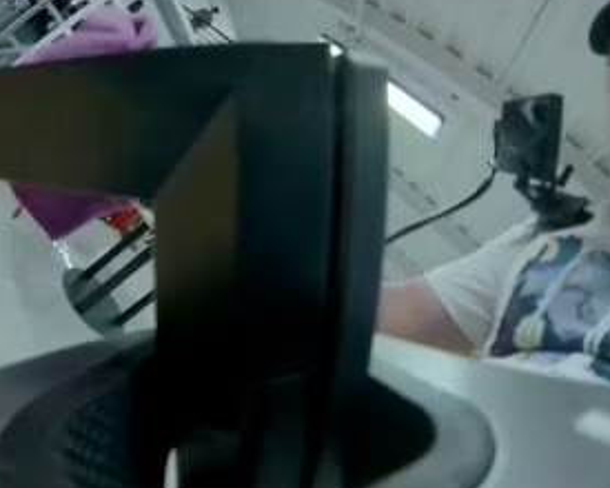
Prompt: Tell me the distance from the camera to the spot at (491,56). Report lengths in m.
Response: Approx. 1.74 meters

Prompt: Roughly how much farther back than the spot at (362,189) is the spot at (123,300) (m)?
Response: Approx. 2.25 meters

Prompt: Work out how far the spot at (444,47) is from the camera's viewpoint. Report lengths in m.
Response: Approx. 1.93 meters

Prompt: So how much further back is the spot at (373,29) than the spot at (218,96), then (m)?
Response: Approx. 1.96 meters

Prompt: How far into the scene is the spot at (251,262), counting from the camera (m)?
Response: Approx. 0.06 meters

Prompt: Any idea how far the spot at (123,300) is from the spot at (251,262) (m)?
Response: Approx. 2.65 meters

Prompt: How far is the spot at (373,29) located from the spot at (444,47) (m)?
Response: Approx. 0.49 meters

